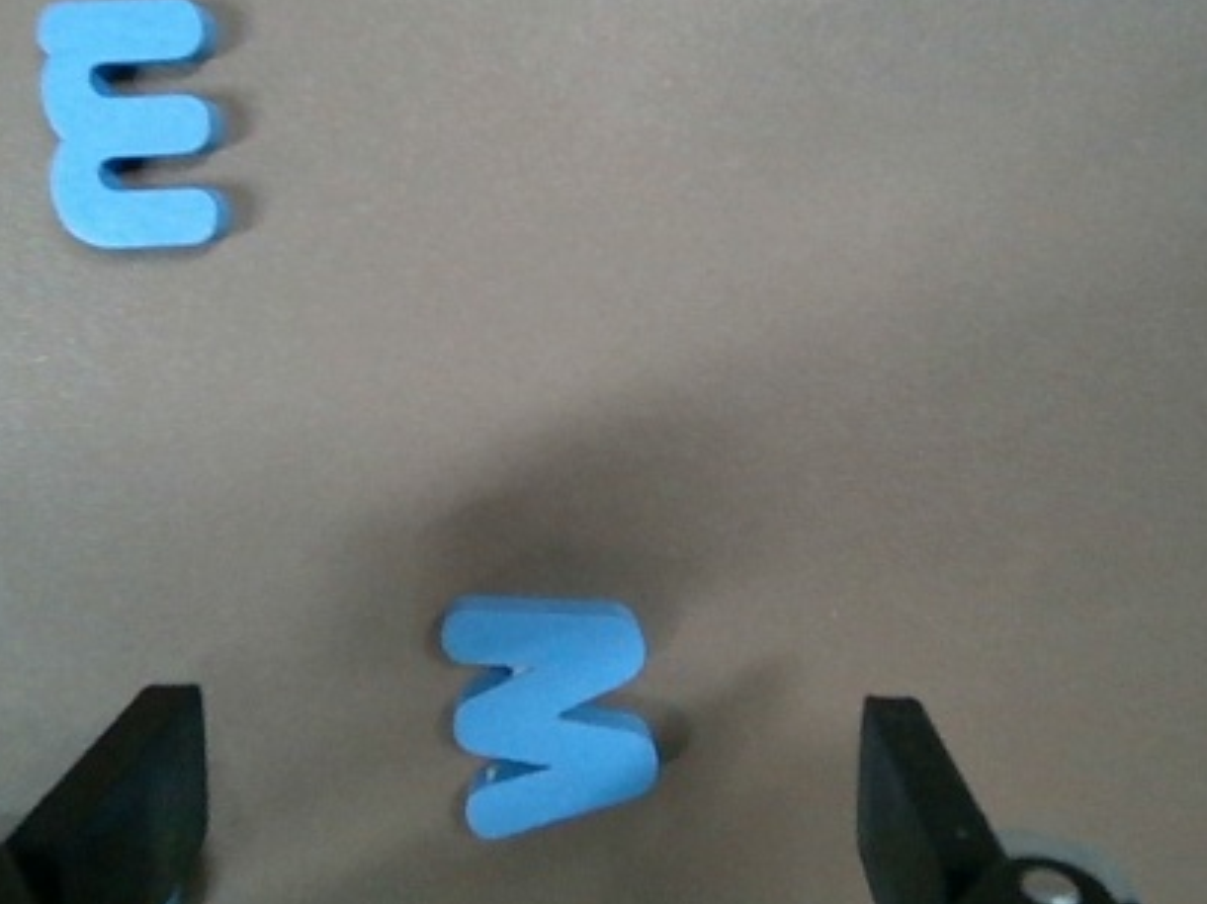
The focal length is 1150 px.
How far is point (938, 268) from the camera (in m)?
0.183
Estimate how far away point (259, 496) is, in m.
0.182
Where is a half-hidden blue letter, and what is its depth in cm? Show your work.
Position in the image: (550, 715)
Opposite edges: (536, 596), (567, 819)
Size in pixels = sqrt((567 - 536)^2 + (819 - 596)^2) = 225 px
Physical size: about 3.6 cm
Depth = focal length * physical size / size in pixels = 1150 * 3.6 / 225 = 18.4 cm
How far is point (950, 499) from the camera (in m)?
0.187
